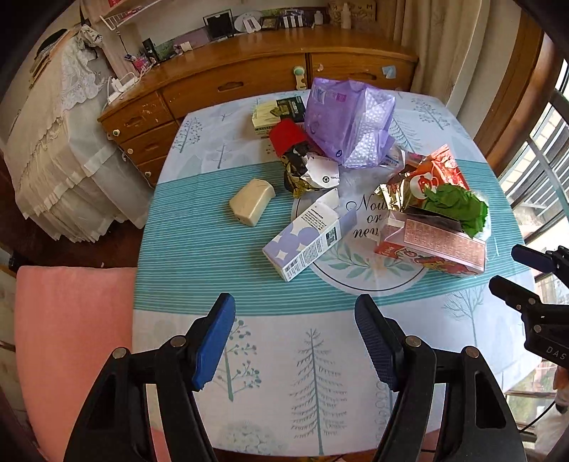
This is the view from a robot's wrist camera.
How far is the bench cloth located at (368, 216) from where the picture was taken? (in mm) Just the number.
292
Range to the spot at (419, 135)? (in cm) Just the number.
35.3
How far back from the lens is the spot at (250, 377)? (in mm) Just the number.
227
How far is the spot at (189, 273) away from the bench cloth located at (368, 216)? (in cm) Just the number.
26.7
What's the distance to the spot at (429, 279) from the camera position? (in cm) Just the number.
24.8
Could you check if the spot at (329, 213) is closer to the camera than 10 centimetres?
no
